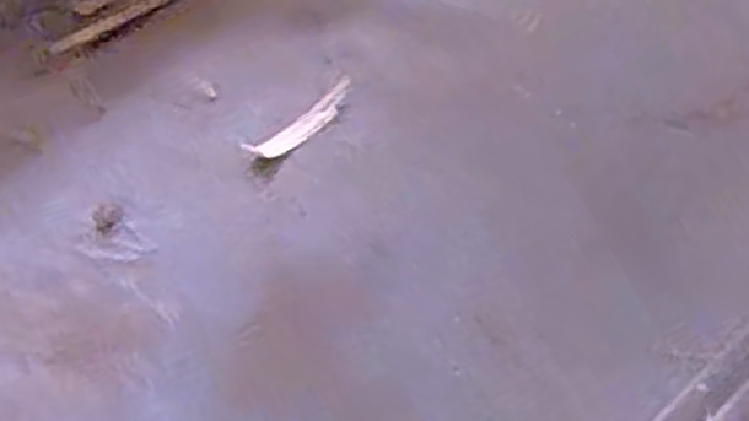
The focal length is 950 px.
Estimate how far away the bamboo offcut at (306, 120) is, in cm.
76.4
